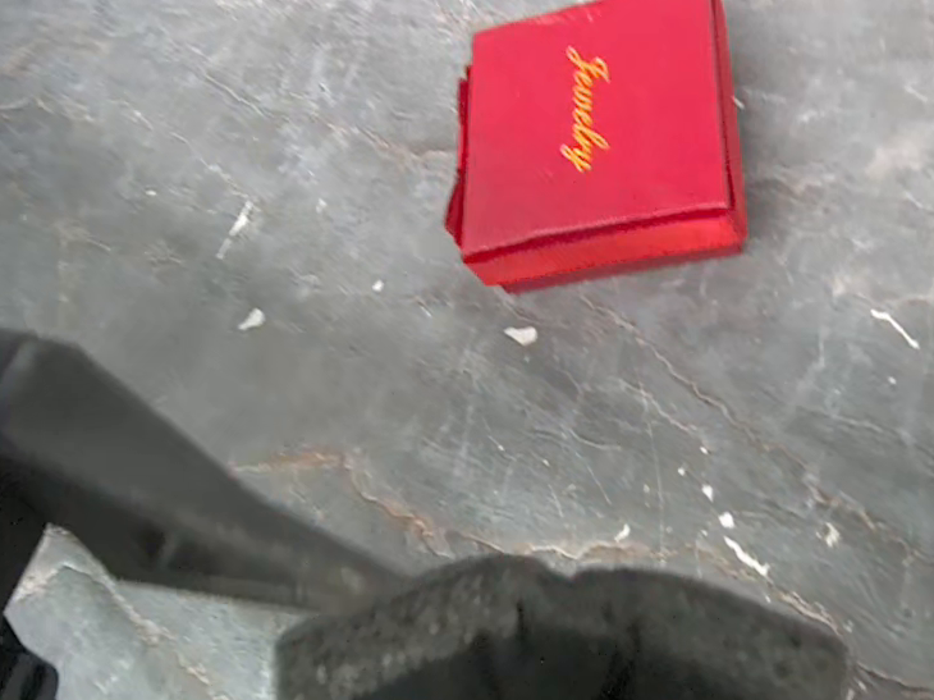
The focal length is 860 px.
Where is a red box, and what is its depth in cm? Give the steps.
Position in the image: (596, 108)
Endpoints: (458, 158), (734, 109)
Span in the image = sqrt((734 - 458)^2 + (158 - 109)^2) = 280 px
Physical span ≈ 8.9 cm
Depth = focal length * physical span / span in the image = 860 * 8.9 / 280 = 27.3 cm
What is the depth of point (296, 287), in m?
0.334
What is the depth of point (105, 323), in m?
0.366
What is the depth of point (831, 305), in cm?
25.4
